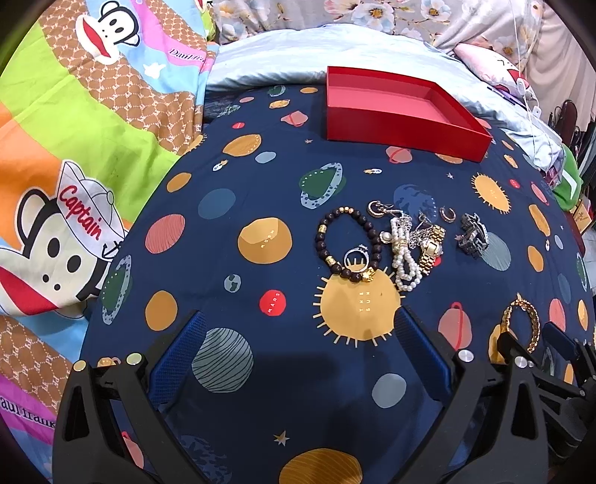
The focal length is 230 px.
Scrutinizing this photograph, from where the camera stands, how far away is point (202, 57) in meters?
0.43

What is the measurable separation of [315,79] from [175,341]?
1.649 feet

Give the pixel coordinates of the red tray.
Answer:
(391, 108)

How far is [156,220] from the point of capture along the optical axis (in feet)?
0.70

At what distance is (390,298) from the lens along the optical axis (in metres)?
0.16

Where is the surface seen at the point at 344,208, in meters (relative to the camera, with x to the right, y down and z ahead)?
(0.043, -0.031, 0.206)

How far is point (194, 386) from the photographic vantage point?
0.13 metres

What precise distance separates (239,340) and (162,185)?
8.56 inches

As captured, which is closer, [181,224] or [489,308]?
[489,308]

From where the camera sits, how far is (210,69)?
16.95 inches

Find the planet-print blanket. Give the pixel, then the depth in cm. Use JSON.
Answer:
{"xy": [260, 185], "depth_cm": 23.1}

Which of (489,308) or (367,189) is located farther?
(367,189)

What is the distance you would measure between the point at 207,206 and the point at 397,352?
0.21 metres

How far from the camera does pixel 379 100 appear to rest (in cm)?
35.2

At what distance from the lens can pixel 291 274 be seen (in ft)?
0.57

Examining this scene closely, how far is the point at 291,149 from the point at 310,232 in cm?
12.7

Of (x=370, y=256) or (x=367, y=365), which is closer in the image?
(x=367, y=365)

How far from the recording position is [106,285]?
0.17 m

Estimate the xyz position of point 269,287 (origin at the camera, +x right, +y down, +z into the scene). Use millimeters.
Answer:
(-21, 34, 169)
